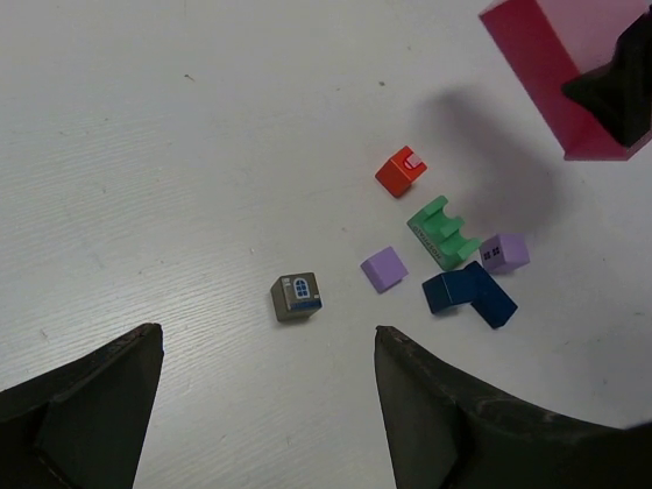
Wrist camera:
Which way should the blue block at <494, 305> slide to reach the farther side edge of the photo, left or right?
left

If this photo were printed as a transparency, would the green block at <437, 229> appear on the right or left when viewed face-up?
right

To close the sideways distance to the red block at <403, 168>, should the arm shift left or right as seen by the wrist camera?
right

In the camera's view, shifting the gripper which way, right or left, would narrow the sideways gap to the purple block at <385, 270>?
right

